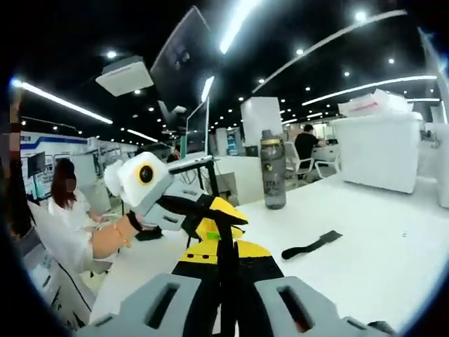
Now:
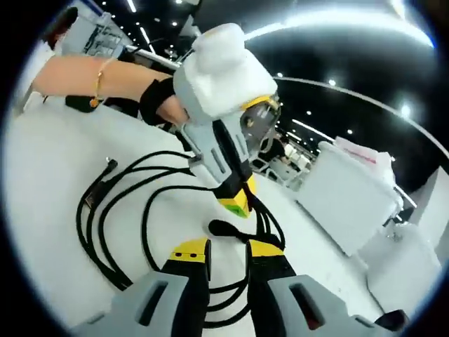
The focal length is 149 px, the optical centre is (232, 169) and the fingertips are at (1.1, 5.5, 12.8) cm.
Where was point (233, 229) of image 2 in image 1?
[296, 250]
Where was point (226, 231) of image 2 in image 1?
[292, 253]
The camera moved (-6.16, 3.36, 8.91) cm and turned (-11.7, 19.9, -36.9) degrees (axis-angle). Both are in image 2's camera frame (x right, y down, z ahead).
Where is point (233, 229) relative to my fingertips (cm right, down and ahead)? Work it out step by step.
In image 1: (296, 250)
Lens distortion: significant, but it mostly cancels in the depth
With the camera's turn undone = (296, 250) rotated by (11.7, -19.9, 36.9) degrees = (197, 218)
Parallax in x = 197 − 233 = -36 px
Pixels from centre = 197 − 232 = -35 px
Depth = (focal length × move right − pixels from centre × move ahead) / parallax = (149 × (-6.16) − (-35) × 8.91) / (-36) = (-917.84 − (-311.85)) / (-36) = -605.99 / (-36) = 16.8 cm
Right of the camera ≈ 0.1 cm
Down from the camera ≈ 7.3 cm
From the fingertips = (right, down, depth) − fingertips = (0.1, 7.3, 16.8) − (1.1, 5.5, 12.8) = (-1.0, 1.8, 4.0) cm
Between the fingers? no
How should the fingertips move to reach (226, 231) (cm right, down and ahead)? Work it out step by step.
In image 1: (292, 253)
Lens distortion: significant, but it mostly cancels in the depth
With the camera's turn undone = (292, 253) rotated by (11.7, -19.9, 36.9) degrees = (192, 218)
Parallax in x = 192 − 226 = -34 px
Pixels from centre = 192 − 232 = -40 px
Depth = (focal length × move right − pixels from centre × move ahead) / parallax = (149 × (-6.16) − (-40) × 8.91) / (-34) = (-917.84 − (-356.4)) / (-34) = -561.44 / (-34) = 16.5 cm
Right of the camera ≈ -0.7 cm
Down from the camera ≈ 7.4 cm
From the fingertips = (right, down, depth) − fingertips = (-0.7, 7.4, 16.5) − (1.1, 5.5, 12.8) = (-1.8, 1.9, 3.7) cm
Between the fingers? no
